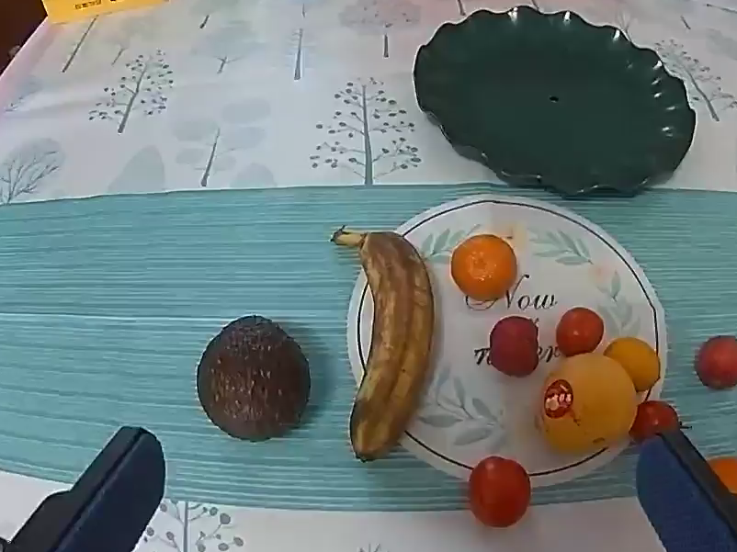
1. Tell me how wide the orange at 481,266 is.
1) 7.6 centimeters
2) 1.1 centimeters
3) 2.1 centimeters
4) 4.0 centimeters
4) 4.0 centimeters
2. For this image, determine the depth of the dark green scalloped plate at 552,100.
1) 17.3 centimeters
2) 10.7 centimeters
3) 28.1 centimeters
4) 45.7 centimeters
4) 45.7 centimeters
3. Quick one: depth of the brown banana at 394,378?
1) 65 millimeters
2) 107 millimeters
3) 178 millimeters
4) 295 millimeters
4) 295 millimeters
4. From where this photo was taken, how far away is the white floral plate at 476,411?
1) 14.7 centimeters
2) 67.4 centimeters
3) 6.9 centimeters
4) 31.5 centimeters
4) 31.5 centimeters
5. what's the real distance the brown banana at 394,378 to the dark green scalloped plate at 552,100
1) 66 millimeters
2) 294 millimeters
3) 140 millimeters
2) 294 millimeters
